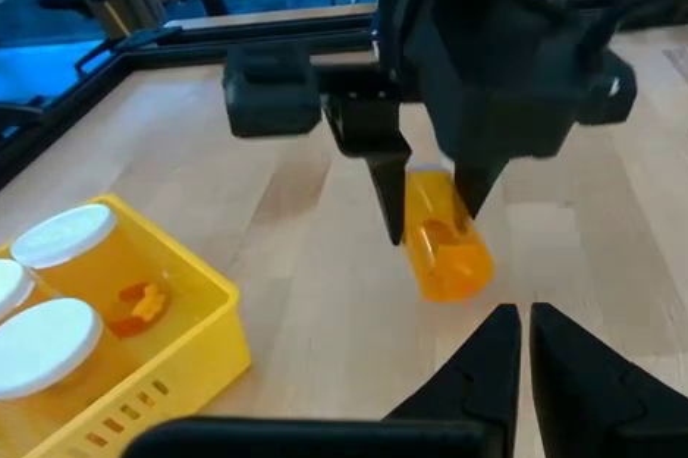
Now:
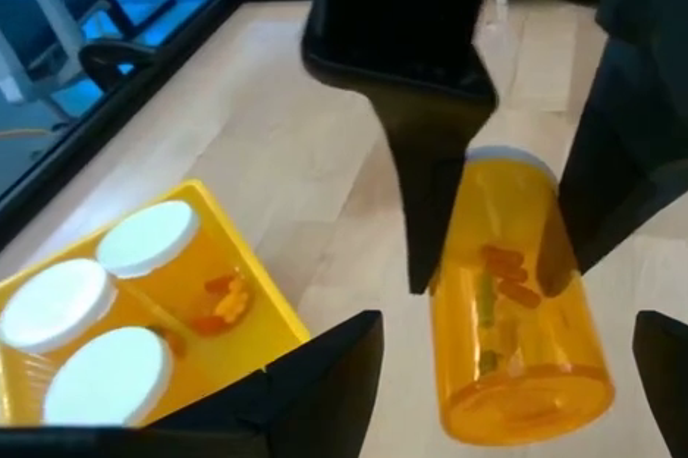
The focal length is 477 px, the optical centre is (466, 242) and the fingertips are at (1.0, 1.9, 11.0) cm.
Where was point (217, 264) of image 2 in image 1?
[133, 271]
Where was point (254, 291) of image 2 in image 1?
[171, 291]
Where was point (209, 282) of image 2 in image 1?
[123, 291]
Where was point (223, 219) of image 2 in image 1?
[142, 220]
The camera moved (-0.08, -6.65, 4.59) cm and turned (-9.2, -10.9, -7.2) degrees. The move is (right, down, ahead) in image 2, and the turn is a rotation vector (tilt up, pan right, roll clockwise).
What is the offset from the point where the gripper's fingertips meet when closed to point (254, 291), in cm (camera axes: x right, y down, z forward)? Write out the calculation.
Same point in image 1: (171, 291)
Lens distortion: small
With the camera's turn undone = (171, 291) rotated by (9.2, 10.9, 7.2) degrees = (285, 185)
Disparity in y = 185 - 291 = -106 px
Pixels from centre = 185 - 242 = -57 px
Depth = (focal length · move down - pixels from centre · move ahead) / disparity = (477 · (-6.65) - (-57) · 4.59) / (-106) = (-3172.05 - (-261.63)) / (-106) = -2910.42 / (-106) = 27.5 cm
Right of the camera = (x - centre x) · depth / focal length = (254 - 466) · 27.5 / 477 = -12.2 cm
Down from the camera = (y - centre y) · depth / focal length = (291 - 242) · 27.5 / 477 = 2.8 cm
From the fingertips = (right, down, depth) - fingertips = (-12.2, 2.8, 27.5) - (1.0, 1.9, 11.0) = (-13.2, 0.9, 16.5) cm
Would closing now pinch that exact spot? no
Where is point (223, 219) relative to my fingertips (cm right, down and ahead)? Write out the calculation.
Same point in image 1: (142, 220)
Lens distortion: small
With the camera's turn undone = (142, 220) rotated by (9.2, 10.9, 7.2) degrees = (264, 116)
Disparity in y = 116 - 219 = -103 px
Pixels from centre = 116 - 242 = -126 px
Depth = (focal length · move down - pixels from centre · move ahead) / disparity = (477 · (-6.65) - (-126) · 4.59) / (-103) = (-3172.05 - (-578.34)) / (-103) = -2593.71 / (-103) = 25.2 cm
Right of the camera = (x - centre x) · depth / focal length = (223 - 466) · 25.2 / 477 = -12.8 cm
Down from the camera = (y - centre y) · depth / focal length = (219 - 242) · 25.2 / 477 = -1.2 cm
From the fingertips = (right, down, depth) - fingertips = (-12.8, -1.2, 25.2) - (1.0, 1.9, 11.0) = (-13.8, -3.1, 14.2) cm
Would closing now pinch that exact spot? no
